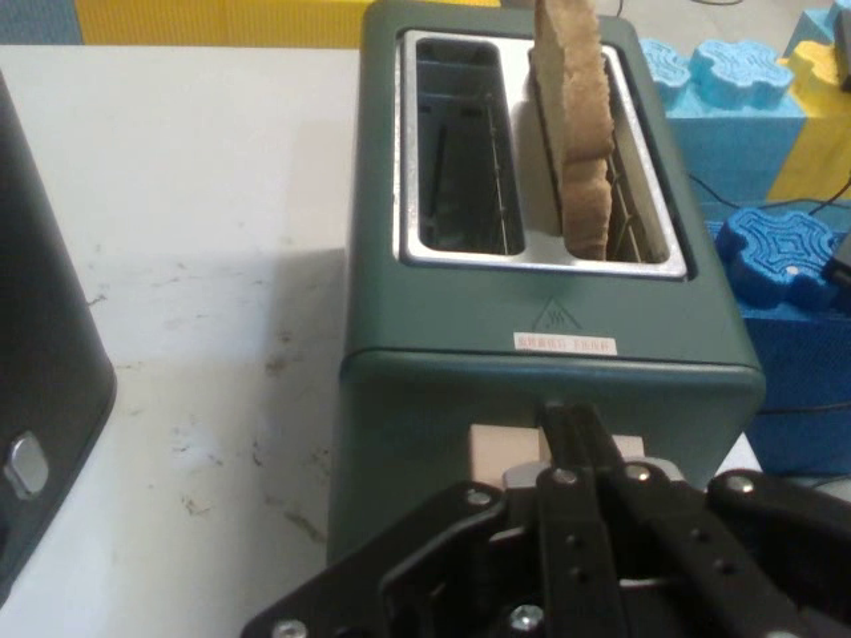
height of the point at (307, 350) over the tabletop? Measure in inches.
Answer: 0.0
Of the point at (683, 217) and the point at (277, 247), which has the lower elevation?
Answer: point at (277, 247)
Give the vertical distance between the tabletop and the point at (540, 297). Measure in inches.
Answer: 6.3
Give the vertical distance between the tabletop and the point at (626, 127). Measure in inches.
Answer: 6.2
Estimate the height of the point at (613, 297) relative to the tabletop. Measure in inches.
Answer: 6.3
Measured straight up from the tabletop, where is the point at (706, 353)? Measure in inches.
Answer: 6.2
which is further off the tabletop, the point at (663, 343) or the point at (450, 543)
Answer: point at (450, 543)
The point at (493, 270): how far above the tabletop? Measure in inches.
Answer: 6.3
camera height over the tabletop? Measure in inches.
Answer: 13.1
